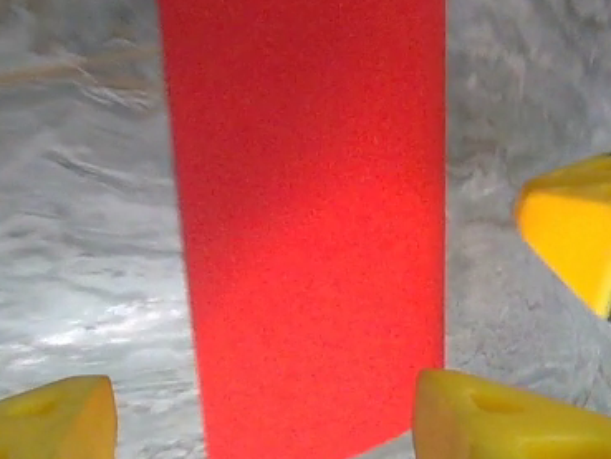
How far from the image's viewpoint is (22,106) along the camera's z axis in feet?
0.434

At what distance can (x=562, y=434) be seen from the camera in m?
0.075

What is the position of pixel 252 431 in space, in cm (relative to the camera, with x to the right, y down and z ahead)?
(-1.7, 6.1, 20.4)

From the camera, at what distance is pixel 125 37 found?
14.3cm

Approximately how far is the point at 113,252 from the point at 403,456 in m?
0.155

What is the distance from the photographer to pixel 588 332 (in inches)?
13.45

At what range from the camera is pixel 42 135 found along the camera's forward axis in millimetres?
137

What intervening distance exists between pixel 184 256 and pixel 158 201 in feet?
0.058

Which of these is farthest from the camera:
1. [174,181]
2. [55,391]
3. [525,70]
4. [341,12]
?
[525,70]

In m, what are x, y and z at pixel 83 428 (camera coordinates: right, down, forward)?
(-0.027, 0.024, 0.080)

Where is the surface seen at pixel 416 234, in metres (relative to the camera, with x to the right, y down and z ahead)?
(0.038, 0.001, 0.232)

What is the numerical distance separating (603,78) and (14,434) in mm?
288

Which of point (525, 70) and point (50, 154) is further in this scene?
point (525, 70)

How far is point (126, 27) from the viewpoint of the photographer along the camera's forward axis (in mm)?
143

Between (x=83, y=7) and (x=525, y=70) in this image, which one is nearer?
(x=83, y=7)

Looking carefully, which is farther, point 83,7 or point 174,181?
point 174,181

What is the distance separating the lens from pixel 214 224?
17.4 centimetres

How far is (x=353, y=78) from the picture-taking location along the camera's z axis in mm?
193

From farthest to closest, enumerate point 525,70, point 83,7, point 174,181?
point 525,70
point 174,181
point 83,7

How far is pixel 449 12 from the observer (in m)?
0.214

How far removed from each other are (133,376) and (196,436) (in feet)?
0.103

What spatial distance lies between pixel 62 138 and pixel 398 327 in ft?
0.465

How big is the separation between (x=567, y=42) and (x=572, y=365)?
0.162m
